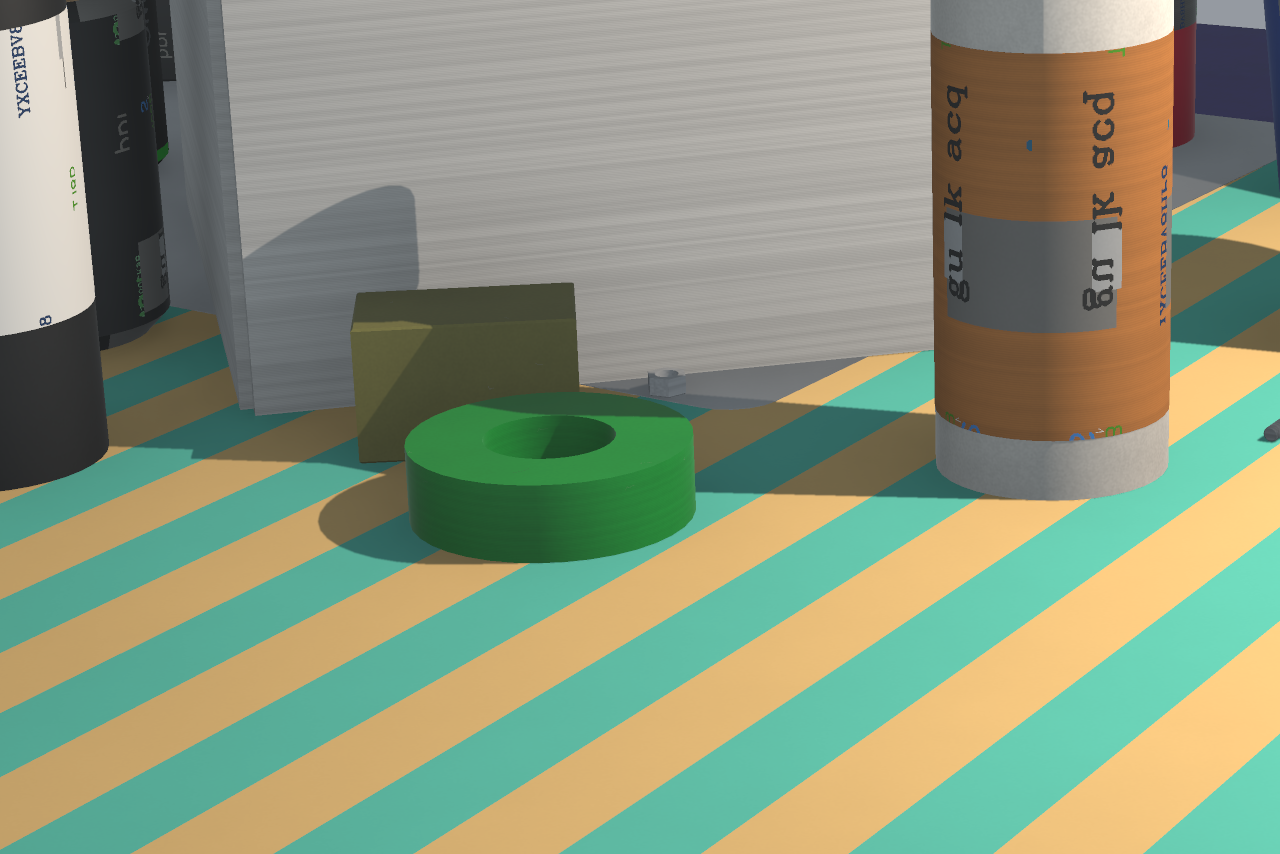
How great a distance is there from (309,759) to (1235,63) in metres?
5.055

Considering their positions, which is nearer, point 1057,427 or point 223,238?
point 1057,427

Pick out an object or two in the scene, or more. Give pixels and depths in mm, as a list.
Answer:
- nut [667, 382]: 861 mm

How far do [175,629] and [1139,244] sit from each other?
0.787 ft

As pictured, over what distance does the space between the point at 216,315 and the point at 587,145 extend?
15.0cm

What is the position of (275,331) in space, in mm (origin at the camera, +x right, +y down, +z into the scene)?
(-96, -25, 856)

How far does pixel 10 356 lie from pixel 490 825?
24.3 cm

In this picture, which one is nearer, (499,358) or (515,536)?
(515,536)

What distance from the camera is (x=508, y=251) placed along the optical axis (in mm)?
861

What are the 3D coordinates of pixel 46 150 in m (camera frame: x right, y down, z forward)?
(-0.145, -0.068, 0.798)

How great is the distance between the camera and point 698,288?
0.875 m

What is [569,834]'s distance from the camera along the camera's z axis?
0.614 m

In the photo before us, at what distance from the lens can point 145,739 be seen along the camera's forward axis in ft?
2.178

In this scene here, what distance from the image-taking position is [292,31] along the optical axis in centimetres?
83.2

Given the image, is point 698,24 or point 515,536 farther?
point 698,24

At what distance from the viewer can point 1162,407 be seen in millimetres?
784

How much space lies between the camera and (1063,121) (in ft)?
2.449

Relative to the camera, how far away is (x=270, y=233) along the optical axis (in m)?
0.847
